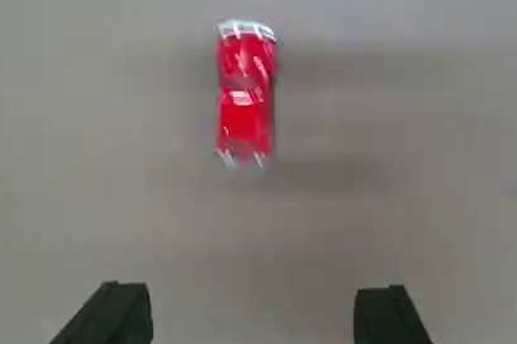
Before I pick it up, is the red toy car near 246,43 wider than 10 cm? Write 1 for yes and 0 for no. 0
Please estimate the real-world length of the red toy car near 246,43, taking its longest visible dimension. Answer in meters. 0.120 m.
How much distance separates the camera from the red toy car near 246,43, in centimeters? 37.5 cm.
